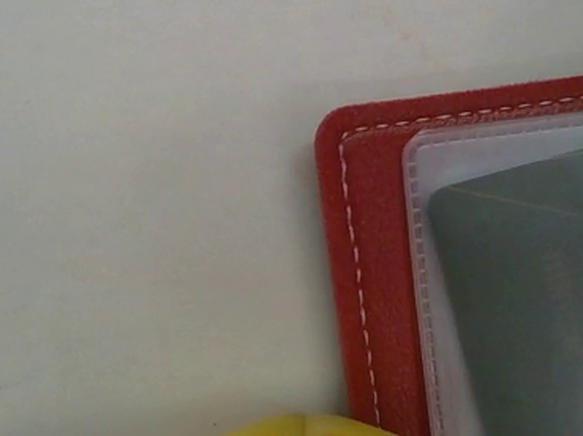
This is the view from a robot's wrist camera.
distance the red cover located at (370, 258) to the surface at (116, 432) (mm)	43
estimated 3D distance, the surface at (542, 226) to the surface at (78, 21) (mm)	67
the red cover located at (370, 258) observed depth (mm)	80
